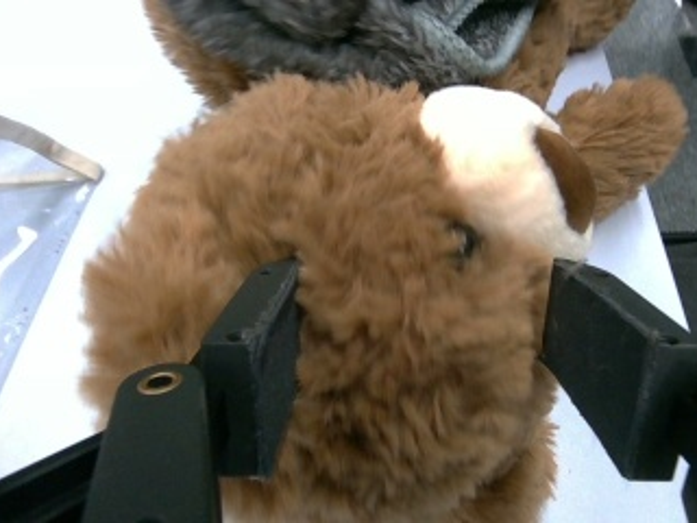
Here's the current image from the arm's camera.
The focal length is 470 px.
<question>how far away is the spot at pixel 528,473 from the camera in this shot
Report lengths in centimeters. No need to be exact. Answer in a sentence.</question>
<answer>Seen from the camera, the spot at pixel 528,473 lies at a depth of 10 centimeters.</answer>
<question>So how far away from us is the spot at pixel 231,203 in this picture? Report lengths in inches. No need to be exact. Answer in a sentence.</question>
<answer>Seen from the camera, the spot at pixel 231,203 lies at a depth of 4 inches.</answer>
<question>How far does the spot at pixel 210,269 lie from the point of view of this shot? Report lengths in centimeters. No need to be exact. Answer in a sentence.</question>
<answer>The spot at pixel 210,269 is at a depth of 9 centimeters.</answer>
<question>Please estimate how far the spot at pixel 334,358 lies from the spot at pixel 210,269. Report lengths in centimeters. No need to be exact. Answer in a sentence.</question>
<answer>The vector from the spot at pixel 334,358 to the spot at pixel 210,269 has a length of 3 centimeters.</answer>
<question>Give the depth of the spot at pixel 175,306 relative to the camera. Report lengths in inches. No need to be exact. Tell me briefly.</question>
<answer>The depth of the spot at pixel 175,306 is 4 inches.</answer>
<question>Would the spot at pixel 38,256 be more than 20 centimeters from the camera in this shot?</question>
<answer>Yes.</answer>
